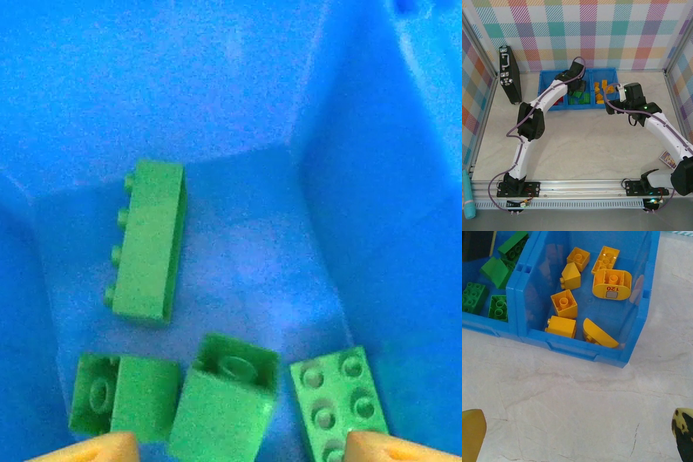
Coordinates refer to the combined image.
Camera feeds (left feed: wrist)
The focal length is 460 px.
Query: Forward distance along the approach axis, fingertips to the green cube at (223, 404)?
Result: 5.4 cm ahead.
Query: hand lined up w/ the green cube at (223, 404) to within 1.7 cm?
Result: no
